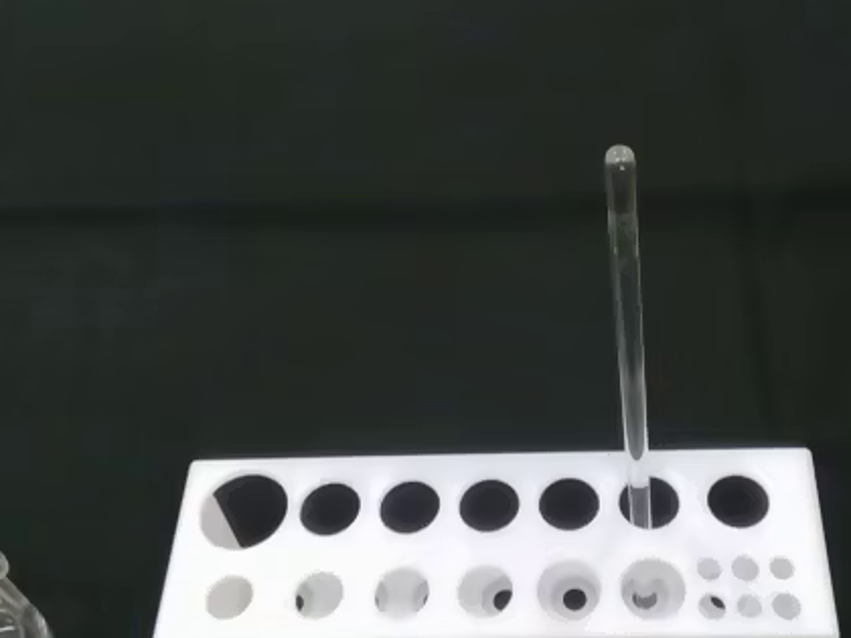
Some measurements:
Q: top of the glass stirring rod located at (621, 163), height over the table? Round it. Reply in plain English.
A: The top of the glass stirring rod located at (621, 163) is 25 cm above the table.
